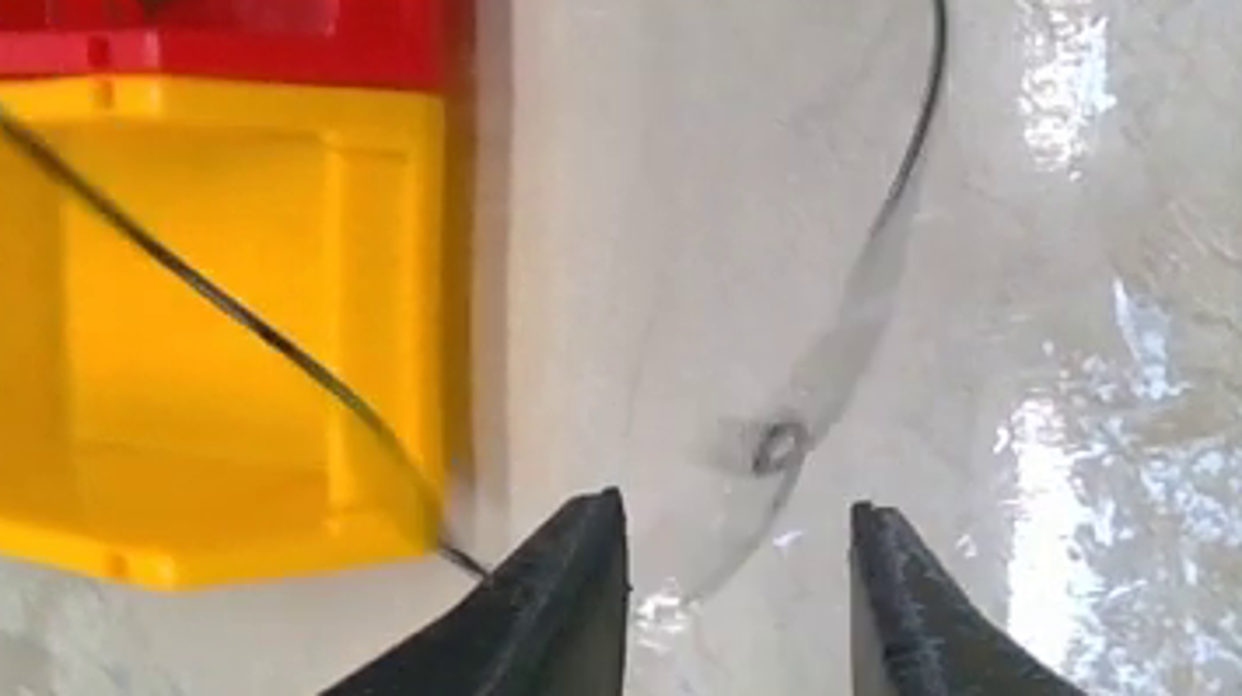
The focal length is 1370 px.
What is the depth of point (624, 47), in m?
0.352
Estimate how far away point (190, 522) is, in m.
0.344
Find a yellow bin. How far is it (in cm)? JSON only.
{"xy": [12, 386], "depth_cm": 41.8}
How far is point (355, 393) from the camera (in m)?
0.340
